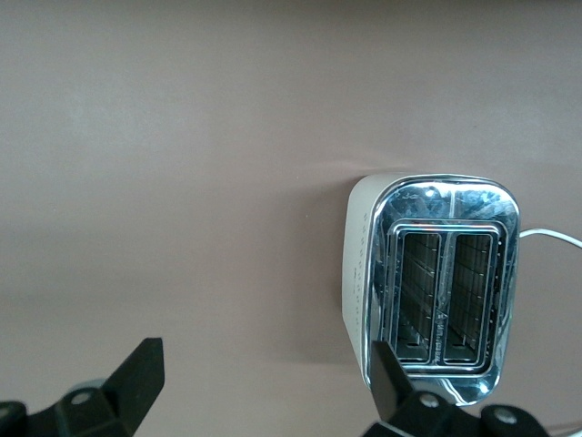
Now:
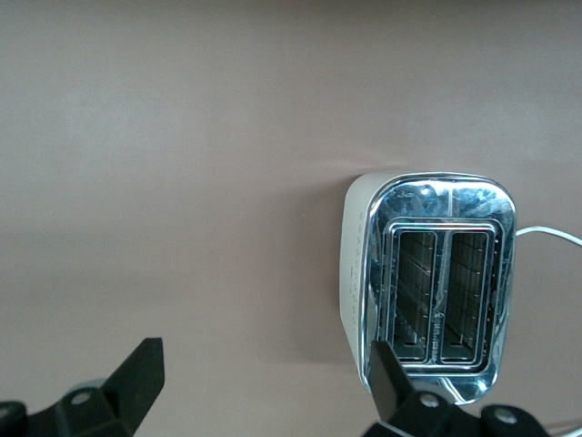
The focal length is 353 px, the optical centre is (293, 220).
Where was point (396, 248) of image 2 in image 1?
[401, 249]
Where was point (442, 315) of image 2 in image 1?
[445, 316]
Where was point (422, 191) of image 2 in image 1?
[427, 193]
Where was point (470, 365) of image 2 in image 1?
[473, 366]
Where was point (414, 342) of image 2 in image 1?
[416, 343]
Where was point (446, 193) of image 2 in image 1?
[450, 195]
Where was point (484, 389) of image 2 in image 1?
[486, 391]
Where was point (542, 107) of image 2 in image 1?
[545, 110]
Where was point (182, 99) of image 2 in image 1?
[187, 99]
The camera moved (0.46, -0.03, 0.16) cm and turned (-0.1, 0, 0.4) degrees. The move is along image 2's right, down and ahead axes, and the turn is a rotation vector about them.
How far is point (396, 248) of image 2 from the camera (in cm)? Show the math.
Match in image 1: (401, 249)
Lens distortion: small
With the camera's turn undone = (401, 249) rotated by (0.1, 0, -0.4) degrees = (401, 248)
Disparity in x = 401 - 396 = 5 px, too small to triangulate
Depth: about 34.5 cm
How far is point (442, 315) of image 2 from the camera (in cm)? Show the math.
Match in image 1: (445, 316)
Lens distortion: small
With the camera's turn undone = (445, 316) rotated by (0.1, 0, -0.4) degrees = (446, 314)
Disparity in x = 446 - 442 = 4 px, too small to triangulate
Depth: about 35.6 cm
